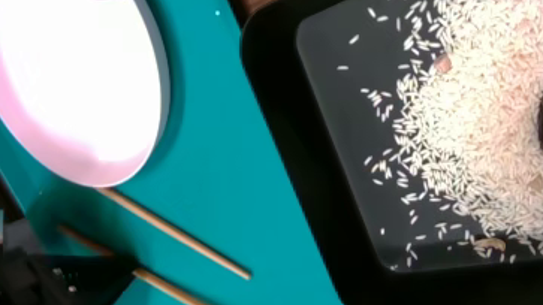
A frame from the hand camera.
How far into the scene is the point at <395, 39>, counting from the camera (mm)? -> 250 mm
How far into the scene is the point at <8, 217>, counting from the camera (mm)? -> 496 mm
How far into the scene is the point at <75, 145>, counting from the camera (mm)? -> 403 mm
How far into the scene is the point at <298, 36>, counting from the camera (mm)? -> 278 mm
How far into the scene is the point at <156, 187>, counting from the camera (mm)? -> 387 mm
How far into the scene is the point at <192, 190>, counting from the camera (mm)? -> 368 mm
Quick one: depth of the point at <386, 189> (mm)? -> 282 mm
